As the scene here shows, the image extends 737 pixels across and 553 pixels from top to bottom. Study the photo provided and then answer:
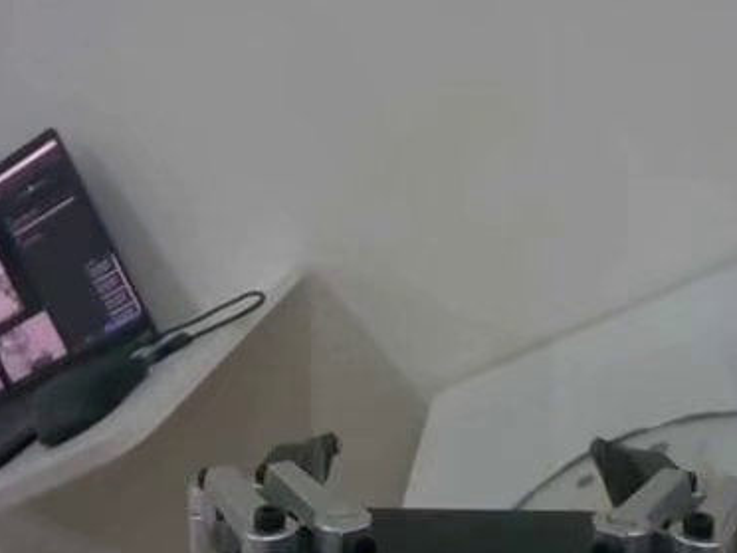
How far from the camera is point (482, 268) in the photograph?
68.9 centimetres

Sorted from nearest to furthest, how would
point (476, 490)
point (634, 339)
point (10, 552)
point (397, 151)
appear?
point (476, 490), point (634, 339), point (397, 151), point (10, 552)

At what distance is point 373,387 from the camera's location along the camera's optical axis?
768 millimetres

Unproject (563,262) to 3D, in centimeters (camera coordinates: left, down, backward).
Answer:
(-20.4, -1.4, -66.3)

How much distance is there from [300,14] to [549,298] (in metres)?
0.383

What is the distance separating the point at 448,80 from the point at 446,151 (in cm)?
6.9

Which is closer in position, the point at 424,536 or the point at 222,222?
the point at 424,536

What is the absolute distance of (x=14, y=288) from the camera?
0.798m

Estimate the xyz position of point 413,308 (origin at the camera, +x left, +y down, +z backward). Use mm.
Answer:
(-51, 35, -724)

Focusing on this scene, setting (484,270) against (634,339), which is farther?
(484,270)

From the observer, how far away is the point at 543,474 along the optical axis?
490mm

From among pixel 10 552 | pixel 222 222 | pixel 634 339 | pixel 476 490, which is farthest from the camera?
pixel 10 552

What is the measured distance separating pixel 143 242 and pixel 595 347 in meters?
0.518

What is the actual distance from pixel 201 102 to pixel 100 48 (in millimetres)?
121

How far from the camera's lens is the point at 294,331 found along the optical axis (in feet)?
2.529

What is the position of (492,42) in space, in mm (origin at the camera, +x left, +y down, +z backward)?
(-119, -223, -616)

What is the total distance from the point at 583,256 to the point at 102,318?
53.9 cm

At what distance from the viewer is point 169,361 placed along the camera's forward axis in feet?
1.899

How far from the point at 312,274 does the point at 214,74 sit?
9.14 inches

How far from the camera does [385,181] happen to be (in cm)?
68.7

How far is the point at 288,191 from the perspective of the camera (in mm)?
718

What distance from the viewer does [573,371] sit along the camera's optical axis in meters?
0.602

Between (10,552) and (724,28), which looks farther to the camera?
(10,552)
